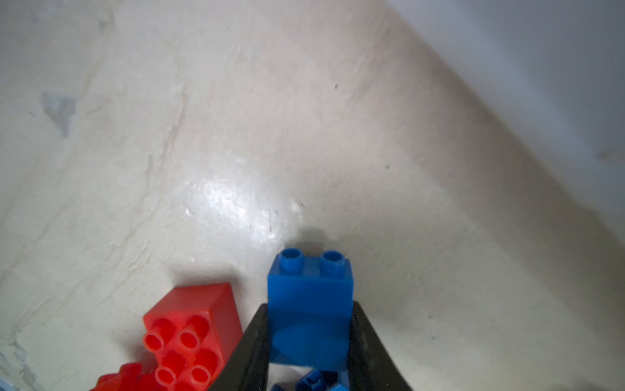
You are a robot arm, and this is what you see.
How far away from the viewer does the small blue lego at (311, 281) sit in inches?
3.2 inches

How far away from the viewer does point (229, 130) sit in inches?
3.7 inches

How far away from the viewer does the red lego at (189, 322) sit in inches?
3.6 inches

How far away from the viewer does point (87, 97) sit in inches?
3.8 inches

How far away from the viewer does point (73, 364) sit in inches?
5.2 inches

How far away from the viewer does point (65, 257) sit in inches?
4.6 inches

